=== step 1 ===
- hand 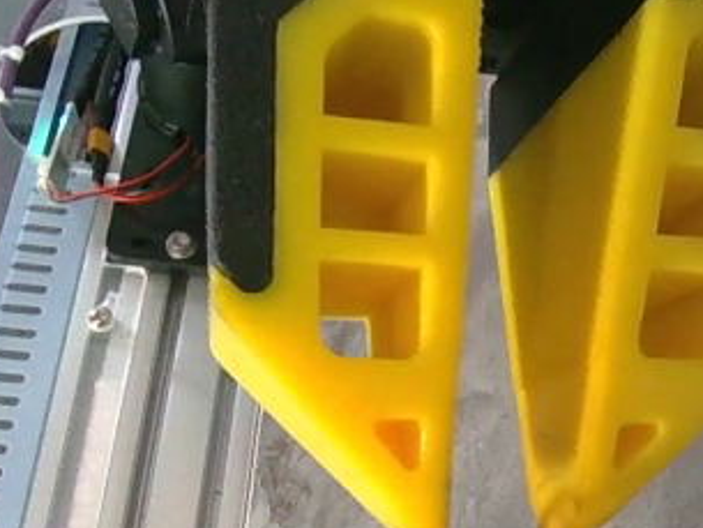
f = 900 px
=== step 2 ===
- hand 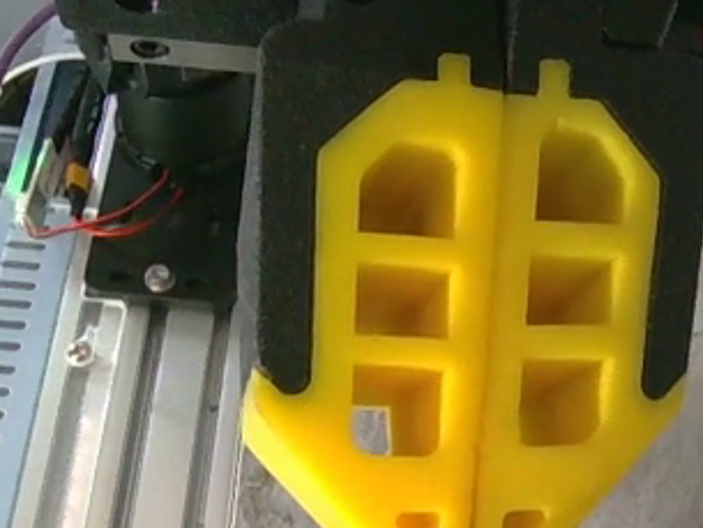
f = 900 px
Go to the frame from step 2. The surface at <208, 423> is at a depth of 41.4cm.
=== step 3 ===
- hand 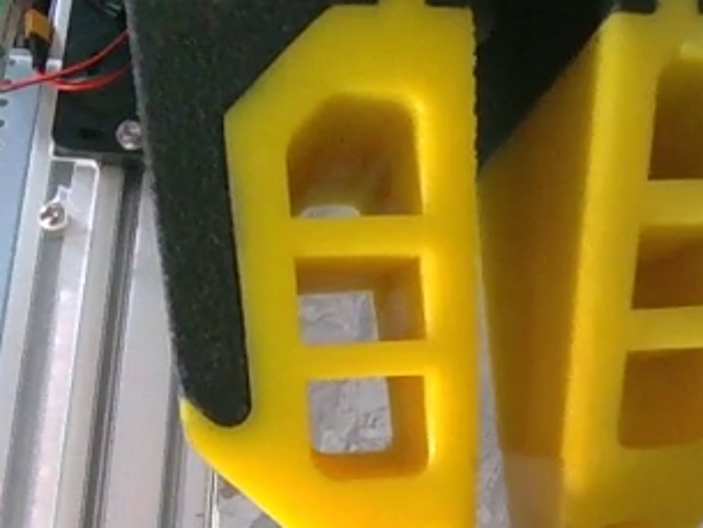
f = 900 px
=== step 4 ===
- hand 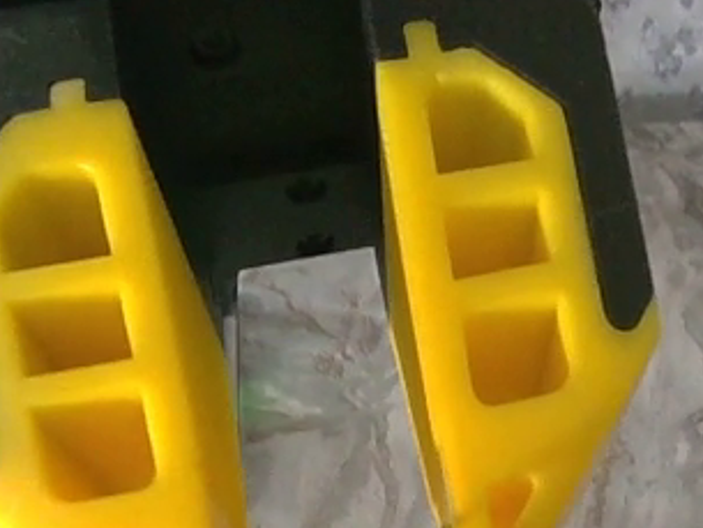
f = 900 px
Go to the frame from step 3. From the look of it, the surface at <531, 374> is 9.6cm from the camera.
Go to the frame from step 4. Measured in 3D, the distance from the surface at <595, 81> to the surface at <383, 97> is 2.4cm.
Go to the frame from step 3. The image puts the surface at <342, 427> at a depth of 37.6cm.
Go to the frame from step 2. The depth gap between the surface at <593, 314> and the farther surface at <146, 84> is 29.2cm.
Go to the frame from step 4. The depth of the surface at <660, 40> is 75.9cm.
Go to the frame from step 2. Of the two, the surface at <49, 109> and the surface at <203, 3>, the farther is the surface at <49, 109>.
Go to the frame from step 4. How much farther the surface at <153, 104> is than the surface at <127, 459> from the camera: 2.7cm.
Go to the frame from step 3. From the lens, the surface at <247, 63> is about 7.3cm away.
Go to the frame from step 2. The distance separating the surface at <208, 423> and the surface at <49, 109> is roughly 19.9cm.
